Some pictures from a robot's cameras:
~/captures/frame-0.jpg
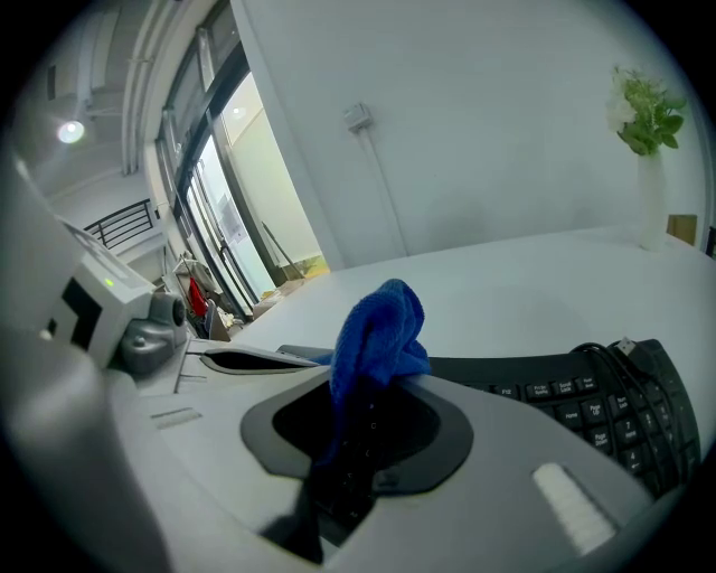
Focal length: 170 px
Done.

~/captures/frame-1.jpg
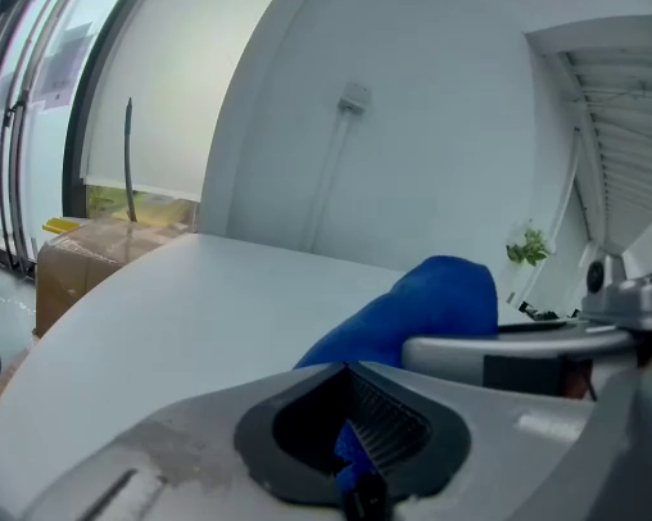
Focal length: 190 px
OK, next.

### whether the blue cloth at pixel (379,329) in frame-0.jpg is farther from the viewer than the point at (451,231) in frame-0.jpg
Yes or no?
no

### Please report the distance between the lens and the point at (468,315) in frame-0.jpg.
The distance between the lens and the point at (468,315) in frame-0.jpg is 19.6 centimetres.

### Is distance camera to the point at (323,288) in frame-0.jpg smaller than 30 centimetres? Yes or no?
no

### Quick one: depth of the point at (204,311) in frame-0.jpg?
The camera is separated from the point at (204,311) in frame-0.jpg by 201.1 centimetres.

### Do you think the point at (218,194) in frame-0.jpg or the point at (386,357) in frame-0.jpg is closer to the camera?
Of the two, the point at (218,194) in frame-0.jpg and the point at (386,357) in frame-0.jpg, the one nearest the camera is the point at (386,357) in frame-0.jpg.

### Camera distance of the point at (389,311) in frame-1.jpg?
From where the picture was taken, the point at (389,311) in frame-1.jpg is about 10.0 centimetres away.

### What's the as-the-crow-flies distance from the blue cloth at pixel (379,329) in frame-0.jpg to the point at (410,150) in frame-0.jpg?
As the crow flies, the blue cloth at pixel (379,329) in frame-0.jpg to the point at (410,150) in frame-0.jpg is 60.1 centimetres.

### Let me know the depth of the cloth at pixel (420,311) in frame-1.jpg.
From the lens, the cloth at pixel (420,311) in frame-1.jpg is about 9.6 centimetres away.

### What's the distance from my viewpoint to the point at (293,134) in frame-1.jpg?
The camera is separated from the point at (293,134) in frame-1.jpg by 51.9 centimetres.

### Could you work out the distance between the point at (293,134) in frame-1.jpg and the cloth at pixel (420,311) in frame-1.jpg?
The distance separating the point at (293,134) in frame-1.jpg and the cloth at pixel (420,311) in frame-1.jpg is roughly 60.5 centimetres.

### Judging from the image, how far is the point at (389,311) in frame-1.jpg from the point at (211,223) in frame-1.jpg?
The distance separating the point at (389,311) in frame-1.jpg and the point at (211,223) in frame-1.jpg is roughly 60.8 centimetres.

